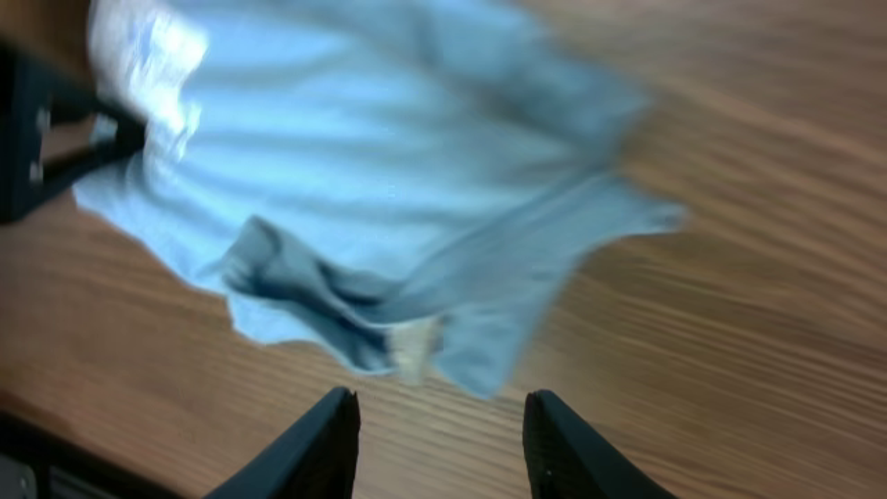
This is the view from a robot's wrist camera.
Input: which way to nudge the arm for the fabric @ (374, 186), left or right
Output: Left, no doubt.
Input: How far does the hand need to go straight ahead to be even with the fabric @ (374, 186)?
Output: Approx. 12.2 cm.
